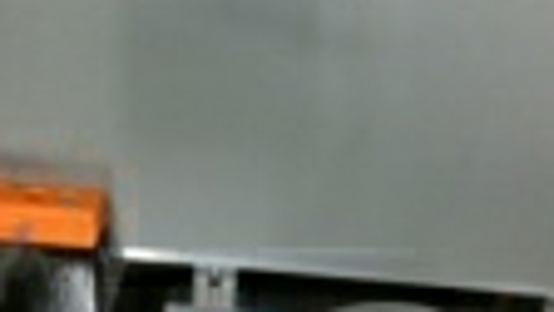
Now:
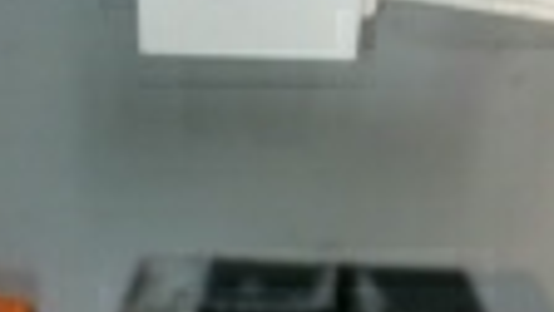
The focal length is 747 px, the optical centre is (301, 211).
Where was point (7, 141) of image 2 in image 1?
[88, 50]
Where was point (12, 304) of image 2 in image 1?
[90, 191]
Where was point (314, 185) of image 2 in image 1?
[338, 80]
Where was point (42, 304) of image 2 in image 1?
[114, 192]
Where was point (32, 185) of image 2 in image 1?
[107, 88]
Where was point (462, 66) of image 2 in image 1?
out of view
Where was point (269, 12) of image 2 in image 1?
out of view
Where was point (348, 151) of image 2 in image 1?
[366, 50]
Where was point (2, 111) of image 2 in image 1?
[85, 25]
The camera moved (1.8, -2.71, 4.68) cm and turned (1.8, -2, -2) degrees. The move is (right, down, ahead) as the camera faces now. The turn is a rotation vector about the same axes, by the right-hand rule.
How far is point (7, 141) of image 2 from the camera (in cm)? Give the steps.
Match in image 1: (88, 50)
Lens distortion: small
Without the rotation = (88, 50) rotated by (-1.8, 2, 2) degrees = (122, 69)
Disparity in x = 122 - 7 = 115 px
Pixels from centre = 122 - 301 = -179 px
Depth = (focal length × move right - pixels from centre × move ahead) / disparity = (747 × 1.8 - (-179) × 4.68) / 115 = (1344.6 - (-837.72)) / 115 = 2182.32 / 115 = 19.0 cm
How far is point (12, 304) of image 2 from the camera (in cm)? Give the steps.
Match in image 1: (90, 191)
Lens distortion: small
Without the rotation = (90, 191) rotated by (-1.8, 2, 2) degrees = (118, 208)
Disparity in x = 118 - 12 = 106 px
Pixels from centre = 118 - 301 = -183 px
Depth = (focal length × move right - pixels from centre × move ahead) / disparity = (747 × 1.8 - (-183) × 4.68) / 106 = (1344.6 - (-856.44)) / 106 = 2201.04 / 106 = 20.8 cm
